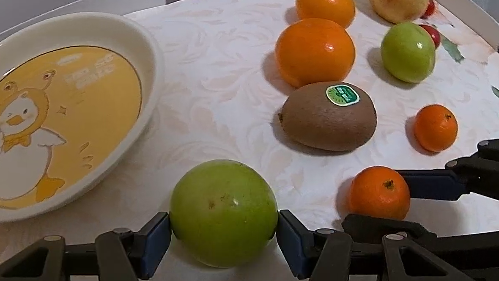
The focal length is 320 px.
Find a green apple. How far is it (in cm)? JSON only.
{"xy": [223, 207], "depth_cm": 13.0}
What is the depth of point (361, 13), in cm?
31.4
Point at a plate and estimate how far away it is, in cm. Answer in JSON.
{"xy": [46, 112], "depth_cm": 22.2}
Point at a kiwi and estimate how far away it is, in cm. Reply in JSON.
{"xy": [330, 116], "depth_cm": 18.5}
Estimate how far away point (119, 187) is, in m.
0.193
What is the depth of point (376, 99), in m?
0.238
